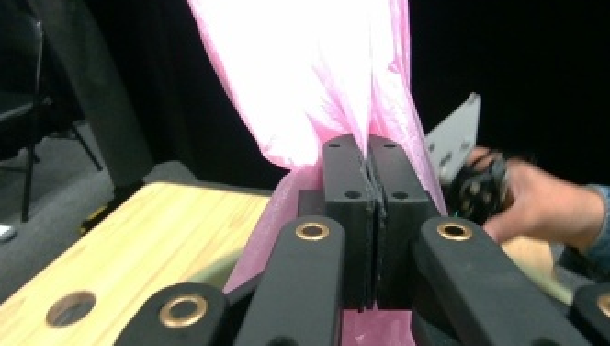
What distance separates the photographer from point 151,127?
1508mm

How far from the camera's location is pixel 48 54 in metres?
1.766

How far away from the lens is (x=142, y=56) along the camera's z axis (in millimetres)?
1340

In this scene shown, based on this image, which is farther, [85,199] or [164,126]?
[85,199]

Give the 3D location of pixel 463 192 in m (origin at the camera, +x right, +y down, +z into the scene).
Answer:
(0.127, 0.015, 0.313)

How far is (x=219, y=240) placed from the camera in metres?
0.535

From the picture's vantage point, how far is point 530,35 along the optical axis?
2.847ft

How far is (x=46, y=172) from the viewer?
6.748 feet

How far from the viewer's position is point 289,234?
0.073 m

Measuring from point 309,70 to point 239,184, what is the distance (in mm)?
1400

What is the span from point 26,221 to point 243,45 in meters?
1.949

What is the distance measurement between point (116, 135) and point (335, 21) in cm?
148.0

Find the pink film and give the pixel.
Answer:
[305,54]

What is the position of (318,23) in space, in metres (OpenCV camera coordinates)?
(0.005, -0.049, 0.129)

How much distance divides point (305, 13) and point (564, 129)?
104.1 centimetres

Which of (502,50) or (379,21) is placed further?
(502,50)

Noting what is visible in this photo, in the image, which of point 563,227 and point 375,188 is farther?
point 563,227

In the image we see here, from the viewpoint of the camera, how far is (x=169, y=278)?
483mm
